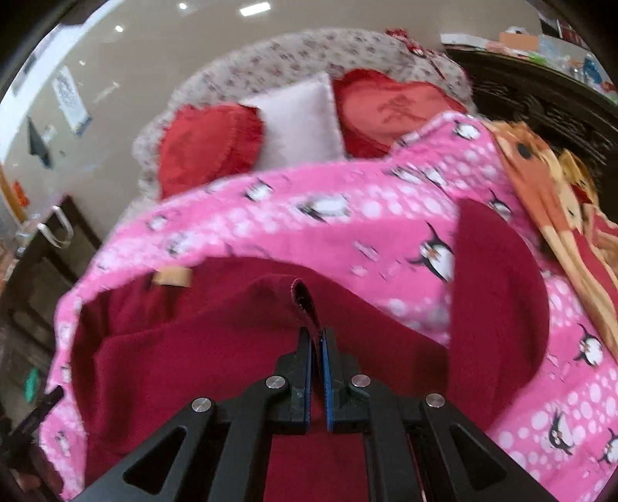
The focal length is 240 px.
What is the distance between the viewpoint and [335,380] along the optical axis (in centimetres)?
7.9

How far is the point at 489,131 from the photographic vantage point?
227mm

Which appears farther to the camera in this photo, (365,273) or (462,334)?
(365,273)

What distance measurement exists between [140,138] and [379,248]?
99.2 centimetres

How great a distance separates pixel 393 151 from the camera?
0.38m

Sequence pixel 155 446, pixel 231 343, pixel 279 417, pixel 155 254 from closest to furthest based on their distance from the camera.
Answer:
pixel 155 446, pixel 279 417, pixel 231 343, pixel 155 254

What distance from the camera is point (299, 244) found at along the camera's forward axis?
20.9 centimetres

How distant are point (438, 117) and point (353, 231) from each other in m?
0.30

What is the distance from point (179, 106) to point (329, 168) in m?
0.73

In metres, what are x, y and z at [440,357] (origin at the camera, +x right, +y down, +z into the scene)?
(0.095, 0.061, 0.149)

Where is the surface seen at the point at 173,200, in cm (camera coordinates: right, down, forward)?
(-25.9, -13.8, 38.0)

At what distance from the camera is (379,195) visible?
0.726 ft

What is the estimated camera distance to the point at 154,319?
20.3 centimetres

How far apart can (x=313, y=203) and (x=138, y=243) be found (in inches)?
10.97

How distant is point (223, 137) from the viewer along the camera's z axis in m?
0.49

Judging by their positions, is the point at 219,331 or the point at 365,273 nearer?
the point at 219,331

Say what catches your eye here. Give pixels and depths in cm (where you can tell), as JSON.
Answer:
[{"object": "label", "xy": [172, 277], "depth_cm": 21.2}, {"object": "orange patterned cloth", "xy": [549, 185]}, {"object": "white pillow", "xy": [301, 120], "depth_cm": 54.5}, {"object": "dark red garment", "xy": [232, 348], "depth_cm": 15.5}, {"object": "blanket", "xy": [348, 216], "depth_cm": 21.0}]

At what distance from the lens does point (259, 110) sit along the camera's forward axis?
1.742 feet
